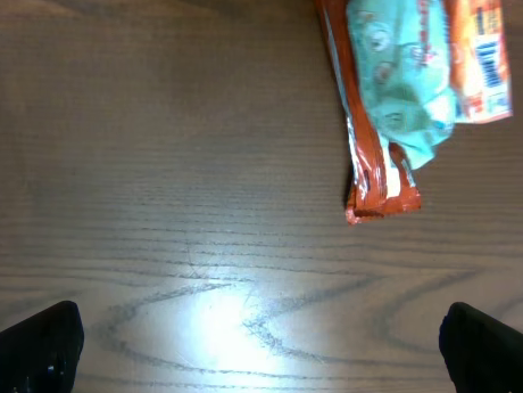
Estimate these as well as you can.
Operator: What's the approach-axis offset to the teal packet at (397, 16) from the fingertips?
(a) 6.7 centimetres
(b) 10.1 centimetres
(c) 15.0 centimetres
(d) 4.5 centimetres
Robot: c
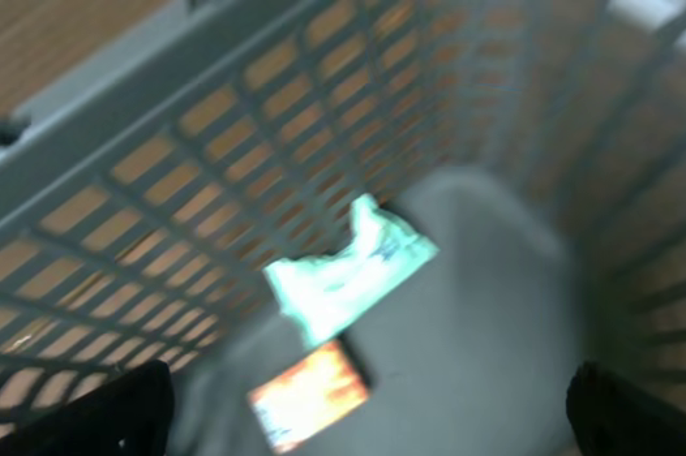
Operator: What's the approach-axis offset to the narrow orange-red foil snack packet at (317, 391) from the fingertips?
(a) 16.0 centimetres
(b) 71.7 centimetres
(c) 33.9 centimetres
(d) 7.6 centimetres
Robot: a
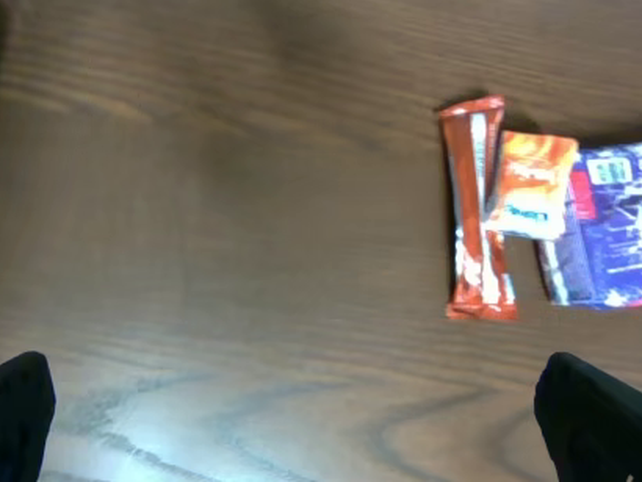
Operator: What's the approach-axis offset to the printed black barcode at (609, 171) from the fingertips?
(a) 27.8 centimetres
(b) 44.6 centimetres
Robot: a
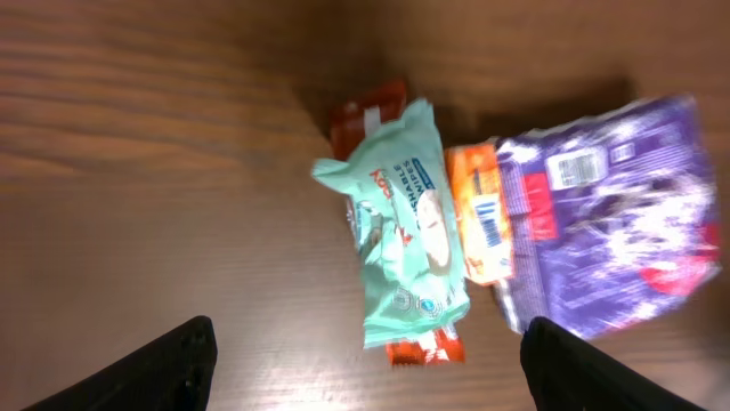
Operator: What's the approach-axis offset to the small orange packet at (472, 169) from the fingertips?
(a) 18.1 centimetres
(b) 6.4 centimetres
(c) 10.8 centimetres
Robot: c
